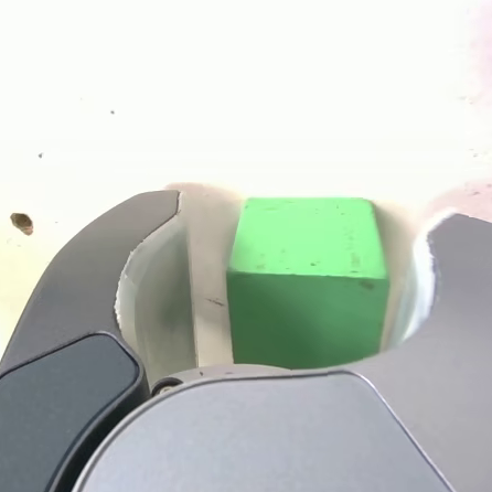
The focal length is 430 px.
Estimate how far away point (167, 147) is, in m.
0.140
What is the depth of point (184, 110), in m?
0.132
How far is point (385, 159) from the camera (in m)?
0.126
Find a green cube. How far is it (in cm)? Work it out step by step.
Location: (308, 279)
Endpoints: (227, 282), (388, 282)
Apparent size = 388 - 227 = 161 px
True size ≈ 3.9 cm
Depth = focal length * true size / apparent size = 430 * 3.9 / 161 = 10.4 cm
